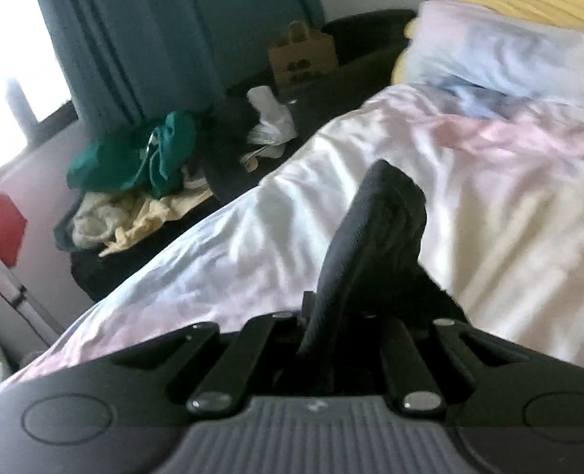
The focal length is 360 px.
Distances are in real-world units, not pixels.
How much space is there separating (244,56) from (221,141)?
69.1 cm

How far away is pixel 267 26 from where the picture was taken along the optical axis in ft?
5.485

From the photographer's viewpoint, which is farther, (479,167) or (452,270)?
(479,167)

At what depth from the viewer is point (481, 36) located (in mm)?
596

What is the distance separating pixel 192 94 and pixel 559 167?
1.564m

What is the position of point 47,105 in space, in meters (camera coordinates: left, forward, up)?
(1.247, 1.417, 0.638)

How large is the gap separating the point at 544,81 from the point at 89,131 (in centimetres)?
162.6

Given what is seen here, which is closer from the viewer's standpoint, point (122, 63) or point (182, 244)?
point (182, 244)

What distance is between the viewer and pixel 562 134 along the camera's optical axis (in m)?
0.396

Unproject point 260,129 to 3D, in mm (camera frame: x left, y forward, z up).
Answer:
(114, 1215, 375)

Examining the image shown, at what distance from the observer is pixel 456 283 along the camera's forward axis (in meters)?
0.310

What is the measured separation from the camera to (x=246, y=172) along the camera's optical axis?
1.160 meters

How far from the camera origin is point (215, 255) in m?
0.438

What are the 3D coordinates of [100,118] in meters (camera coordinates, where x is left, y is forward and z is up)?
(0.858, 1.370, 0.512)

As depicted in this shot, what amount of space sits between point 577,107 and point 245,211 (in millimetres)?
563

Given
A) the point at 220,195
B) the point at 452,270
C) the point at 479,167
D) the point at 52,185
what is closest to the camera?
the point at 452,270

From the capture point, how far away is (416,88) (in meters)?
0.627

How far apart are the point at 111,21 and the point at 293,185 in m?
1.434

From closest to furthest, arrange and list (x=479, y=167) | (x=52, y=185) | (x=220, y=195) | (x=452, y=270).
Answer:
(x=452, y=270) < (x=479, y=167) < (x=220, y=195) < (x=52, y=185)

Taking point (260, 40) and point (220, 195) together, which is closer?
point (220, 195)

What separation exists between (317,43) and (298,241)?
1330 millimetres

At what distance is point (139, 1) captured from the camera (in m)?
1.296

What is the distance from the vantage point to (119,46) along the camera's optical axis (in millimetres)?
1320
